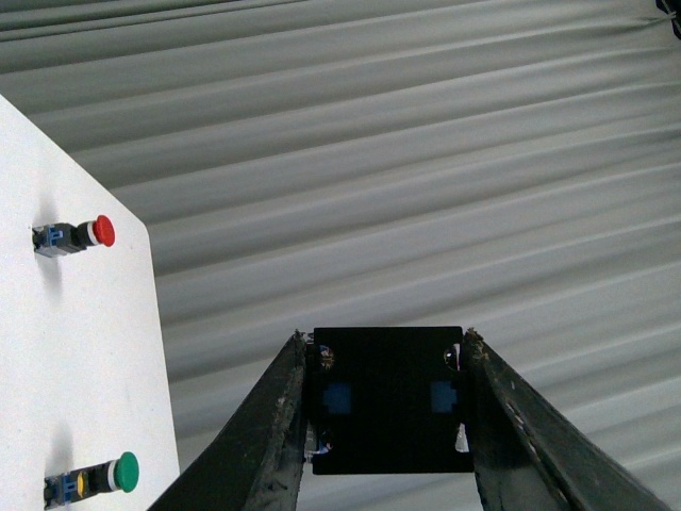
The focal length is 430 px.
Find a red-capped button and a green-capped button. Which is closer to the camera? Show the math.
Red-capped button: pixel (102, 228), depth ≈ 45.4 cm
Green-capped button: pixel (126, 473), depth ≈ 40.7 cm
Comparison: 40.7 < 45.4
Closer to the camera: green-capped button
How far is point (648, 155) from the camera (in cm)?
125.4
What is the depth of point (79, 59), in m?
1.184
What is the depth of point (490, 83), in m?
1.265
